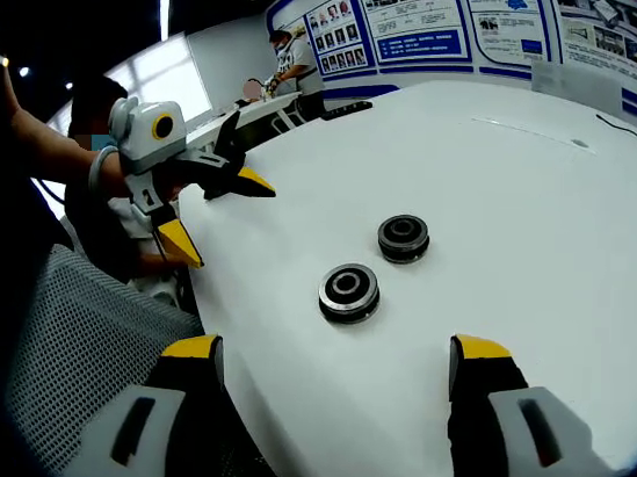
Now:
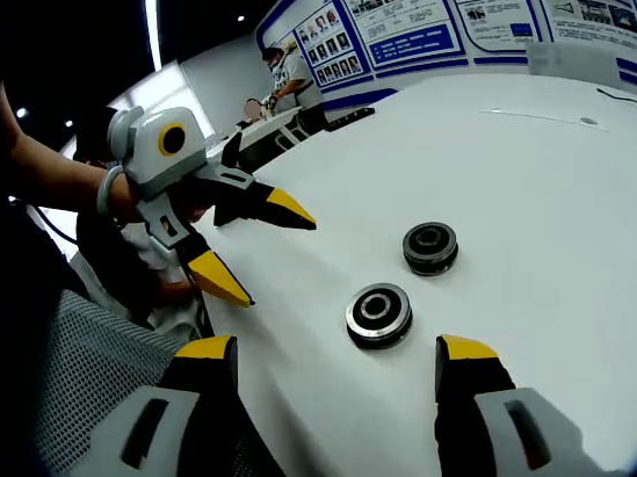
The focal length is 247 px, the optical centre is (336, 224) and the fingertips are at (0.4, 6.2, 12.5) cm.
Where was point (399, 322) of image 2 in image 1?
[366, 298]
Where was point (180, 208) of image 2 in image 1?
[160, 184]
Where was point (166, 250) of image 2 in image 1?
[145, 216]
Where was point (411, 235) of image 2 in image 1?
[386, 224]
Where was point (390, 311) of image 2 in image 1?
[359, 289]
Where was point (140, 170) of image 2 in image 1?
[134, 148]
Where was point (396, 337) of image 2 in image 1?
[362, 313]
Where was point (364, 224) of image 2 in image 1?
[344, 210]
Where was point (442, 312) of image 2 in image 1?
[410, 296]
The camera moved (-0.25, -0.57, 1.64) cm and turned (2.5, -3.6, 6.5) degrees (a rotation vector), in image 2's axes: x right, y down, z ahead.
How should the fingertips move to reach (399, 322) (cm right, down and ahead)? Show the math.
Same point in image 1: (366, 298)
Lens distortion: too large to triangulate
Depth by eye: about 13.3 cm
Right of the camera: about 3.7 cm
Down from the camera: about 5.7 cm
From the fingertips = (right, down, depth) - fingertips = (3.7, 5.7, 13.3) - (0.4, 6.2, 12.5) = (3.3, -0.5, 0.8) cm
Is that point where the fingertips would close? maybe
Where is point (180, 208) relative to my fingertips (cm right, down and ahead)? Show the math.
Same point in image 1: (160, 184)
Lens distortion: too large to triangulate
Depth by eye: about 20.4 cm
Right of the camera: about -15.1 cm
Down from the camera: about -1.6 cm
From the fingertips = (right, down, depth) - fingertips = (-15.1, -1.6, 20.4) - (0.4, 6.2, 12.5) = (-15.5, -7.8, 7.9) cm
Is that point where the fingertips would close? no
